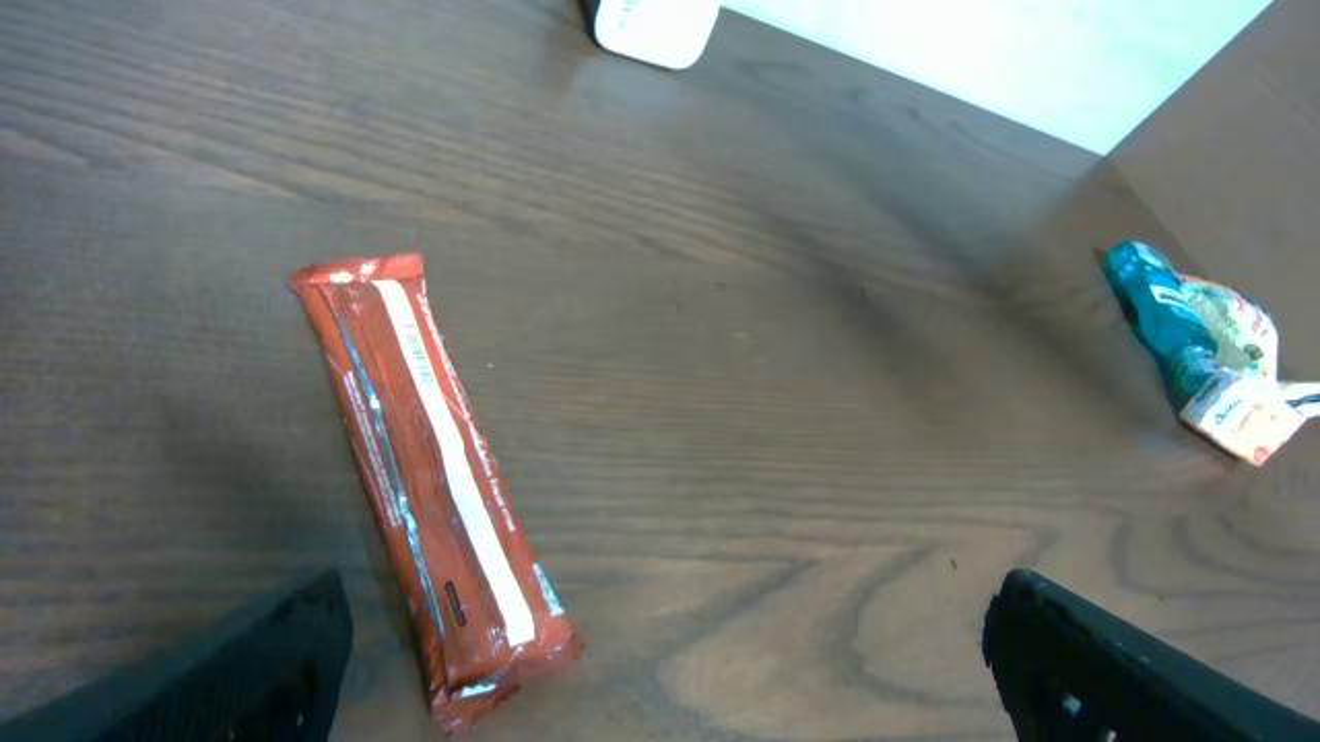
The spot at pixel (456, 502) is 0.6 inches above the table.
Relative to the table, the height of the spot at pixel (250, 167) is 0.0 inches.
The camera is 9.2 inches above the table.
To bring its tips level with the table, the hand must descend 5.8 inches.
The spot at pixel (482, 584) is 0.7 inches above the table.
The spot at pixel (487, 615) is 0.7 inches above the table.
